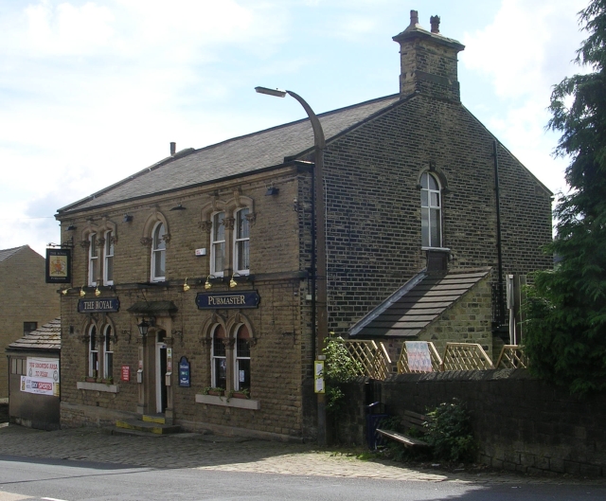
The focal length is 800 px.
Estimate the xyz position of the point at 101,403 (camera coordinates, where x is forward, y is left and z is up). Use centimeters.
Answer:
(2583, 648, -494)

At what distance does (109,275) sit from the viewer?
26047 millimetres

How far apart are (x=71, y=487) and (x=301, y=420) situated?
263 inches

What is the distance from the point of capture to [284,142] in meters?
23.2

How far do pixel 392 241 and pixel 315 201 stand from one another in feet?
9.36

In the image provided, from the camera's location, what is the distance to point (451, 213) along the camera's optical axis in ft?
72.6

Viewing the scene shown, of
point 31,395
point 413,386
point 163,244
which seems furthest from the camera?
point 31,395

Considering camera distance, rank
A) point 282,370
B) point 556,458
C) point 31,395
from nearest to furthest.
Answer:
point 556,458, point 282,370, point 31,395

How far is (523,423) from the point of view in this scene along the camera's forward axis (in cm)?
1321

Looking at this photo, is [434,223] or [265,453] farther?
[434,223]

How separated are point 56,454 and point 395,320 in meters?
9.25

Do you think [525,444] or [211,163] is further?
[211,163]

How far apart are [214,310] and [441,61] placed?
30.8 ft

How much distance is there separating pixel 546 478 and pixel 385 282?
340 inches

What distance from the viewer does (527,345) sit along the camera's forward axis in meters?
12.6

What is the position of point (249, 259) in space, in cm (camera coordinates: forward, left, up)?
(2053, 137, -22)

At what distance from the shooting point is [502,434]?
13.6 metres

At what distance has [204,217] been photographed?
71.6ft

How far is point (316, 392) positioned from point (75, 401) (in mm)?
12900

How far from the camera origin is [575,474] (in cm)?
1229

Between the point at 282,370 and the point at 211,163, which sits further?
the point at 211,163

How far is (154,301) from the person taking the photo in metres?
23.4

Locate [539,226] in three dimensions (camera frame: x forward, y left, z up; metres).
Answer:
(23.98, -7.07, 0.71)
